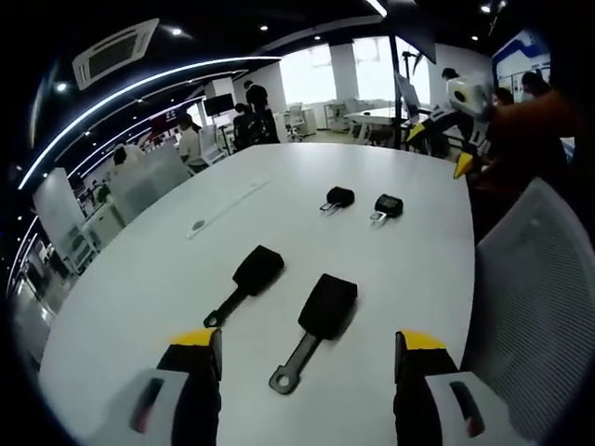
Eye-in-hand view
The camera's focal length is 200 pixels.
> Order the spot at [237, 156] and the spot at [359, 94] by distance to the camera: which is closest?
The spot at [237, 156]
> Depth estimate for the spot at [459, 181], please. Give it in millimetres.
435 mm
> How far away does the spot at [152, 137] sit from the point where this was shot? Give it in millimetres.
2936 mm
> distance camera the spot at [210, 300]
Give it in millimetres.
282 mm
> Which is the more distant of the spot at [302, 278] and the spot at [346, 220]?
The spot at [346, 220]
